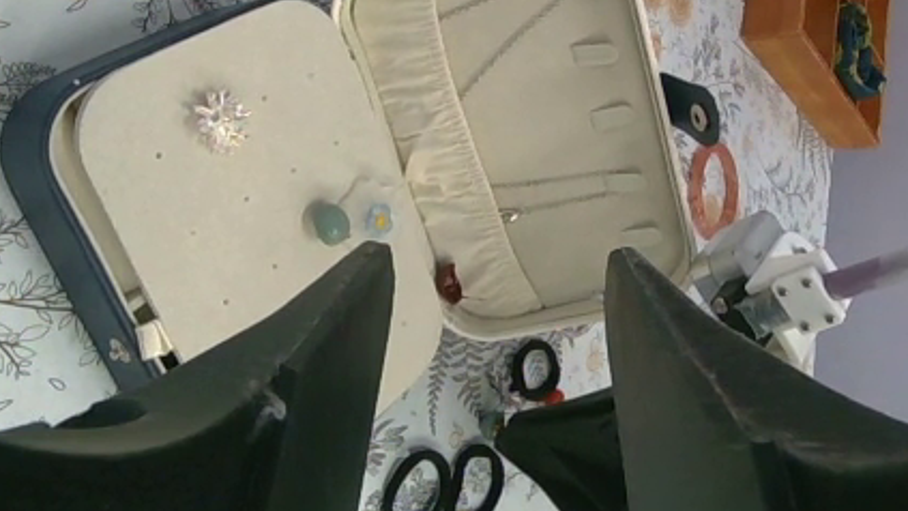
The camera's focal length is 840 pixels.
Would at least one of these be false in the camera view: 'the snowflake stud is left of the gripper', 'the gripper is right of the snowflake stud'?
no
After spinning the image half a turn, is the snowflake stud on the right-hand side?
yes
